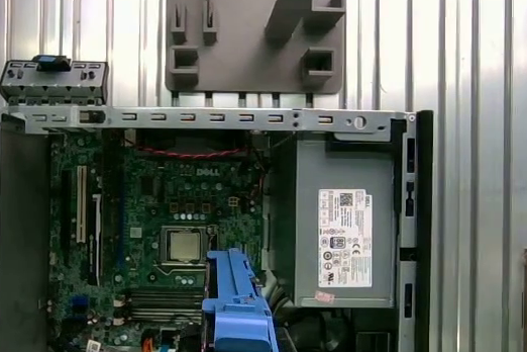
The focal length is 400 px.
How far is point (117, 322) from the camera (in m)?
0.434
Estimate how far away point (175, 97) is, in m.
0.471
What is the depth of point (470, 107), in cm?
47.5
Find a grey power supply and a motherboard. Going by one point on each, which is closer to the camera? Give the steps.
Grey power supply: pixel (344, 234), depth ~ 31.4 cm
Motherboard: pixel (162, 210), depth ~ 45.4 cm
Compare the depths: 31.4 < 45.4
Closer: grey power supply
